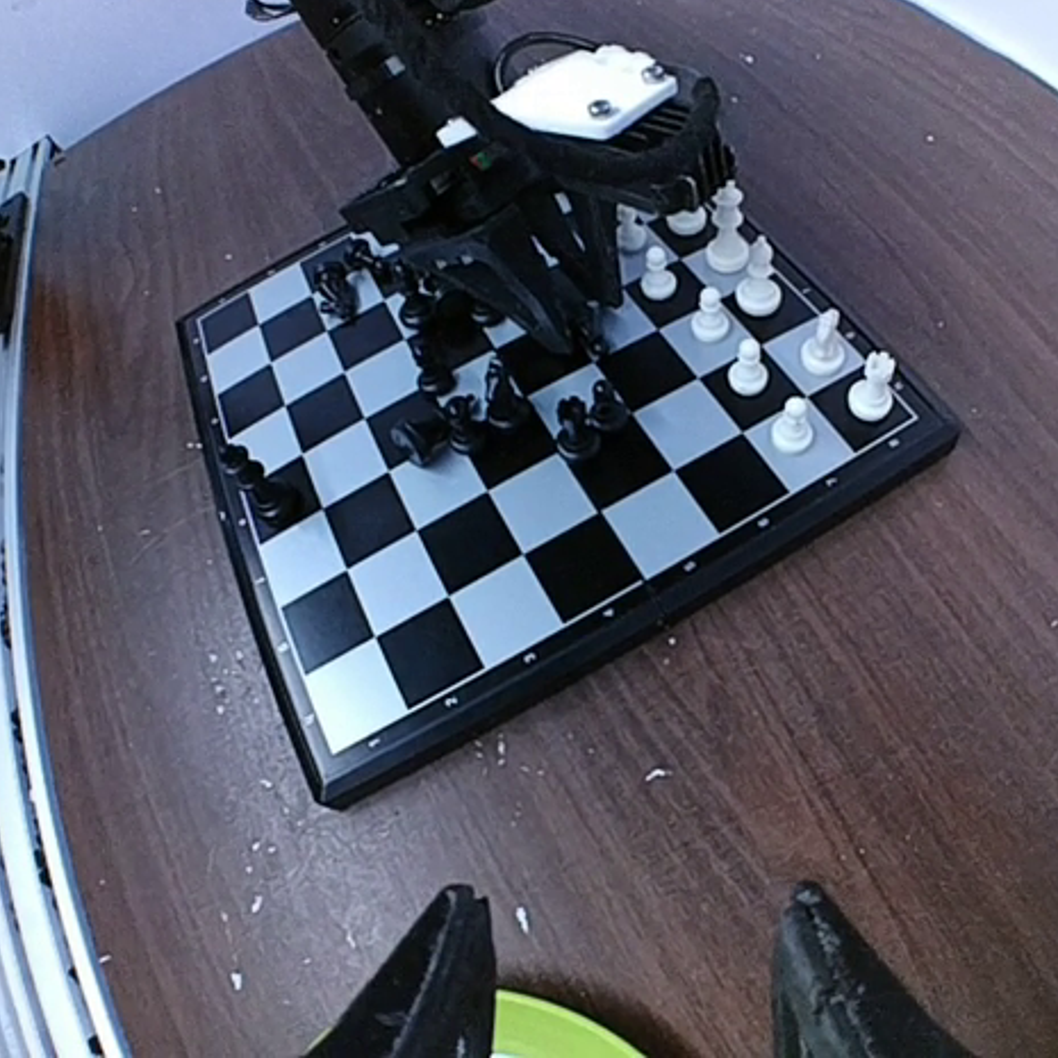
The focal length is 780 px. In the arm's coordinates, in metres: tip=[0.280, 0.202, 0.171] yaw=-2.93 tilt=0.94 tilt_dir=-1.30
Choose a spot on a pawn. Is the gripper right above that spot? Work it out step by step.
Pawn: pixel (749, 374)
Where the gripper would land: (665, 915)
Gap right in the picture ≈ 0.040 m
Gap up in the picture ≈ 0.198 m
Picture right, in the arm's axes = (cos(yaw), sin(yaw)) = (cos(-2.93), sin(-2.93)) = (-0.978, -0.210)
Picture up, in the arm's axes = (-sin(yaw), cos(yaw)) = (0.210, -0.978)
Move = gap right × picture right + gap up × picture up = 0.040 × (-0.978, -0.210) + 0.198 × (0.210, -0.978) = (0.002, -0.202) m
New position = tip + move = (0.280, 0.202) + (0.002, -0.202) = (0.282, 0.000) m
Length of the move = √(0.002² + (-0.202)²) = 0.202 m
Lined up (within 0.02 m)? 0.202 ≥ 0.02, so no
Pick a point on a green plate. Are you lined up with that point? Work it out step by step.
Green plate: pixel (531, 1029)
Where the gripper would land: (665, 915)
Gap right in the picture ≈ -0.043 m
Gap up in the picture ≈ -0.039 m
Picture right, in the arm's axes = (cos(yaw), sin(yaw)) = (cos(-2.93), sin(-2.93)) = (-0.978, -0.210)
Picture up, in the arm's axes = (-sin(yaw), cos(yaw)) = (0.210, -0.978)
Move = gap right × picture right + gap up × picture up = -0.043 × (-0.978, -0.210) + (-0.039) × (0.210, -0.978) = (0.034, 0.047) m
New position = tip + move = (0.280, 0.202) + (0.034, 0.047) = (0.314, 0.249) m
Length of the move = √(0.034² + 0.047²) = 0.058 m
Lined up (within 0.02 m)? 0.058 ≥ 0.02, so no
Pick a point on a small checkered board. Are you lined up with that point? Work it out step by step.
Small checkered board: pixel (435, 597)
Where the gripper would land: (665, 915)
Gap right in the picture ≈ -0.080 m
Gap up in the picture ≈ 0.112 m
Picture right, in the arm's axes = (cos(yaw), sin(yaw)) = (cos(-2.93), sin(-2.93)) = (-0.978, -0.210)
Picture up, in the arm's axes = (-sin(yaw), cos(yaw)) = (0.210, -0.978)
Move = gap right × picture right + gap up × picture up = -0.080 × (-0.978, -0.210) + 0.112 × (0.210, -0.978) = (0.102, -0.093) m
New position = tip + move = (0.280, 0.202) + (0.102, -0.093) = (0.382, 0.109) m
Length of the move = √(0.102² + (-0.093)²) = 0.138 m
Lined up (within 0.02 m)? 0.138 ≥ 0.02, so no
